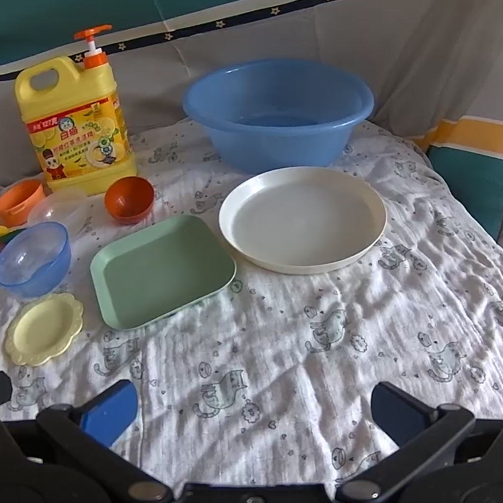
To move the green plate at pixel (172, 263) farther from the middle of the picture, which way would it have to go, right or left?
left
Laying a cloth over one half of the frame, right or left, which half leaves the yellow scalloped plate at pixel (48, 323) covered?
left
